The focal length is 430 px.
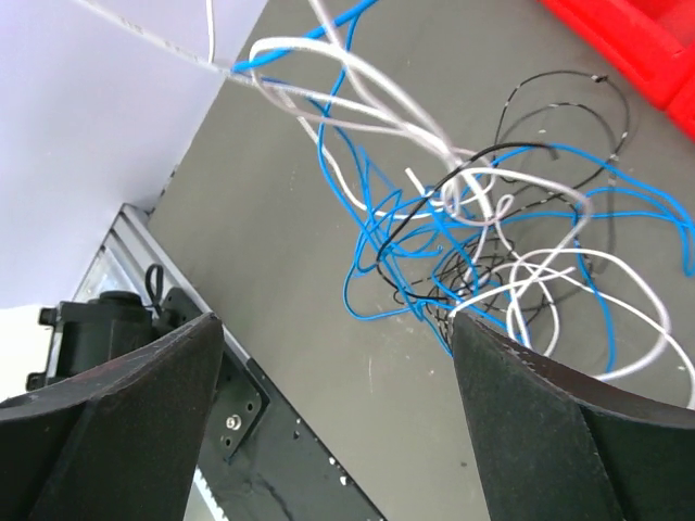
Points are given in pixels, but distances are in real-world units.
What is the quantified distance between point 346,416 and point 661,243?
24.0 cm

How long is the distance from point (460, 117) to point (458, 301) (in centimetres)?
14.6

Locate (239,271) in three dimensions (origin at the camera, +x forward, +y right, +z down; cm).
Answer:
(44.2, -11.2, 0.8)

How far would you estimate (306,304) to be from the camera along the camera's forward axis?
38.1 cm

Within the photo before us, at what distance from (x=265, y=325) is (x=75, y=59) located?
39.8 centimetres

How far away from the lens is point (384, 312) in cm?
33.4

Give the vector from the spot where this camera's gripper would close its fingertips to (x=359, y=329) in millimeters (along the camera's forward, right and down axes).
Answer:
(194, 14, 32)

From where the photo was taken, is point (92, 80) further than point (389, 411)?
Yes

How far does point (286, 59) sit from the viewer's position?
0.482 metres

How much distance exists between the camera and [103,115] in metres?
0.545

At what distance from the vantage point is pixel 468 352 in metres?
0.131

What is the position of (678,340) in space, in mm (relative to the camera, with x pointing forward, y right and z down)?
(227, 179, 41)

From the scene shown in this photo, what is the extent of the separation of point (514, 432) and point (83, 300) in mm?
678

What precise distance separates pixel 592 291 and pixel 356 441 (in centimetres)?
19.6

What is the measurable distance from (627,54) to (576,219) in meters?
0.097

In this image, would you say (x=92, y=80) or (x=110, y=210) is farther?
(x=110, y=210)

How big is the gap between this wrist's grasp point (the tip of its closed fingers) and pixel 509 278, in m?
0.177

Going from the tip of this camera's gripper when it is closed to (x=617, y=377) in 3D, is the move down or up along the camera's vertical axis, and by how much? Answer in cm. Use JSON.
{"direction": "down", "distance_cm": 4.4}

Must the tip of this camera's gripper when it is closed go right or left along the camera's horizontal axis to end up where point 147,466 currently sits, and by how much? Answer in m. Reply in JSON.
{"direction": "left", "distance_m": 0.040}

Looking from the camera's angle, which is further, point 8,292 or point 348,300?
point 8,292

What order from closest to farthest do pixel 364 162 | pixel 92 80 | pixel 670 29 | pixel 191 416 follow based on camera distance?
pixel 191 416, pixel 670 29, pixel 364 162, pixel 92 80

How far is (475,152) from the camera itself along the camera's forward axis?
32.0 centimetres

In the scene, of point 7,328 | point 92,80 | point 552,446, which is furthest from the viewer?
point 92,80

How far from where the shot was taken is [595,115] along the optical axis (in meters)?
0.277

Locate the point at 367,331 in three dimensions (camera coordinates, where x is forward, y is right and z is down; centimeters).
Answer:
(33.8, 1.6, 5.3)

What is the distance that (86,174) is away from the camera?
56.6 centimetres

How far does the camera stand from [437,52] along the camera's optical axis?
14.27 inches
